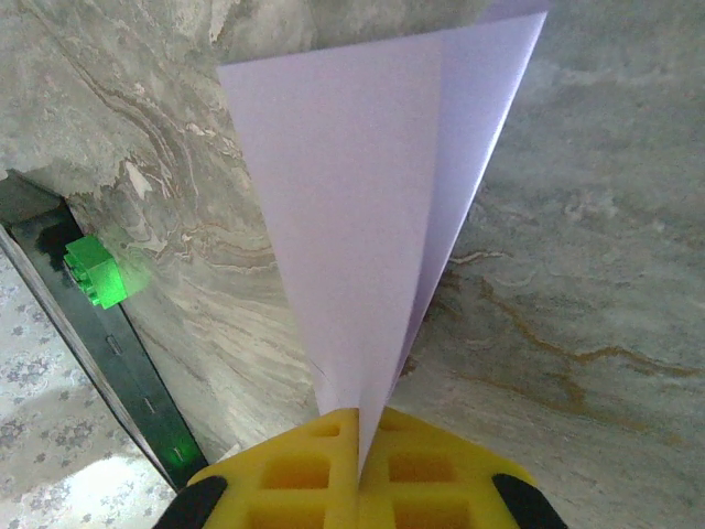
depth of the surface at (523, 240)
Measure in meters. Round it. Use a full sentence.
The camera is separated from the surface at (523, 240) by 0.08 meters.
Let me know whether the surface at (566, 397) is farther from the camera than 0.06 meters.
Yes
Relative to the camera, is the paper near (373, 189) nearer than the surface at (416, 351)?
Yes
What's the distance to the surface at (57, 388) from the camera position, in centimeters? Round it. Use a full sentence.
Looking through the camera, the surface at (57, 388) is about 63 centimeters away.
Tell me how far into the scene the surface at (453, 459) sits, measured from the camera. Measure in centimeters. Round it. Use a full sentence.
The estimated depth of the surface at (453, 459) from the camera is 7 centimeters.
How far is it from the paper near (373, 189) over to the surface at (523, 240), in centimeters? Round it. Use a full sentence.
The segment joining the paper near (373, 189) and the surface at (523, 240) has a length of 3 centimeters.
